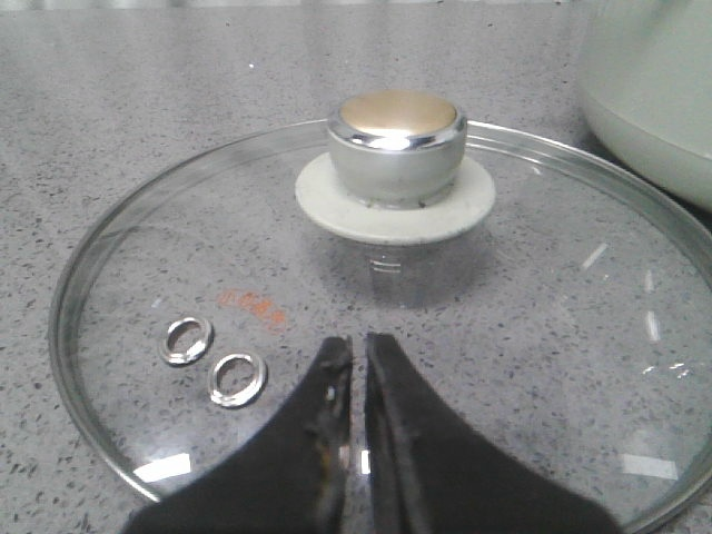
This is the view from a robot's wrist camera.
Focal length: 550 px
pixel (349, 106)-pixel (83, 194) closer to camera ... pixel (349, 106)
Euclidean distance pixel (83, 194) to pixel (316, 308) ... 6in
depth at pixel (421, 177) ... 7in
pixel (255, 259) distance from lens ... 9in
